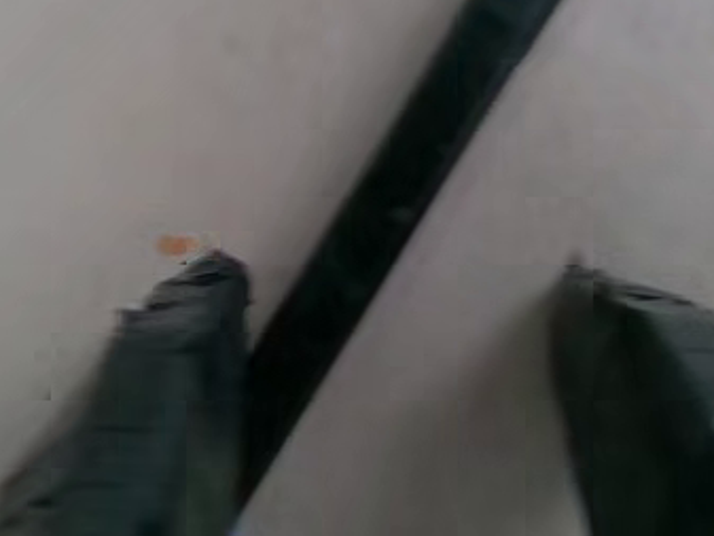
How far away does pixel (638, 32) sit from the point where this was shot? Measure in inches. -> 4.2
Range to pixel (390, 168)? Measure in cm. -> 10.3
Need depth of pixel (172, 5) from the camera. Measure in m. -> 0.114
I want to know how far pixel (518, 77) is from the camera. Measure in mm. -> 106
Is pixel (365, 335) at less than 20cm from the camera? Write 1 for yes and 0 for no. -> 1
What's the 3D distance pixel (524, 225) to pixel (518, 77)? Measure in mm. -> 19
